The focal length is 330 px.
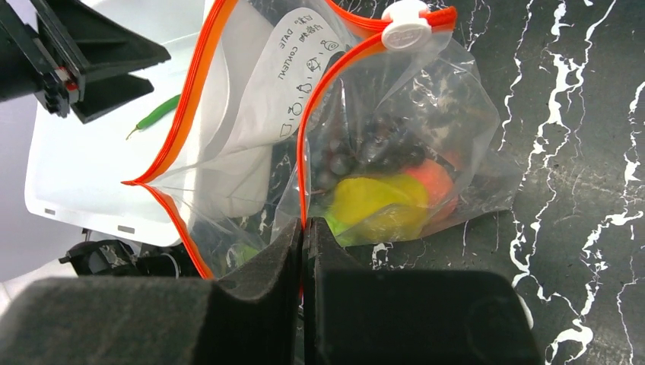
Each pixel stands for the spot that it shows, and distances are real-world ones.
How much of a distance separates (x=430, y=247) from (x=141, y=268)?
0.385 m

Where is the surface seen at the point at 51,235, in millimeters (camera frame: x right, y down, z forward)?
(-544, 99, 653)

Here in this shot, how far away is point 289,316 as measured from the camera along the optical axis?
9.6cm

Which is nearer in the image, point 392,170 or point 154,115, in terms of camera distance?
point 392,170

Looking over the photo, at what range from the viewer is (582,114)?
0.277 metres

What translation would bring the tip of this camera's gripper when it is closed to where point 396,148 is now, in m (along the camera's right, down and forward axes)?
(0.058, -0.042, 0.073)

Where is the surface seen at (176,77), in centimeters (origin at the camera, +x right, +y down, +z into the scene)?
(-25.7, -19.1, 57.5)

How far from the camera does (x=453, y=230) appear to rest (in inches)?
12.68

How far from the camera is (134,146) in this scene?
0.625m

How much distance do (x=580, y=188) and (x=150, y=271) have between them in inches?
20.59

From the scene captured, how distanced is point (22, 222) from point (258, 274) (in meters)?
0.757

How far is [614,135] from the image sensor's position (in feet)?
0.868

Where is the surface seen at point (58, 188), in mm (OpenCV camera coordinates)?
(-434, 5, 536)

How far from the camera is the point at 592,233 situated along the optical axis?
0.873 ft

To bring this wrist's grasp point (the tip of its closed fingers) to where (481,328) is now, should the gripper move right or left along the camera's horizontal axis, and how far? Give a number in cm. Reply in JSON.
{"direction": "right", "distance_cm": 2.4}

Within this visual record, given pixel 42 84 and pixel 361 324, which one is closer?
pixel 361 324

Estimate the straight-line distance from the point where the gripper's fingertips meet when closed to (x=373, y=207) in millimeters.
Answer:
73

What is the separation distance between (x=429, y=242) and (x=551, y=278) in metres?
0.105

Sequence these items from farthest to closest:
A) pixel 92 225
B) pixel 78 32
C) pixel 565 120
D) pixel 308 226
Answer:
1. pixel 92 225
2. pixel 565 120
3. pixel 78 32
4. pixel 308 226

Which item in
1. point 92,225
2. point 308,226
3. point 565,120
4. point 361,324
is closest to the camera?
point 361,324

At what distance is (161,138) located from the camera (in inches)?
22.95

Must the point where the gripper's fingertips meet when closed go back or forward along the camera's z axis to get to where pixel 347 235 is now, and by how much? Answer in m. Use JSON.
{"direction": "forward", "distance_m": 0.066}

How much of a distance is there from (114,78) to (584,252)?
472 millimetres

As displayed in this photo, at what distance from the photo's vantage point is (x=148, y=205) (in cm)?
54.3

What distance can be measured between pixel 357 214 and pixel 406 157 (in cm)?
5.1

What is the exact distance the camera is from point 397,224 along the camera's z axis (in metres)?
0.210

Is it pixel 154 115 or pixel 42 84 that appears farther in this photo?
pixel 154 115
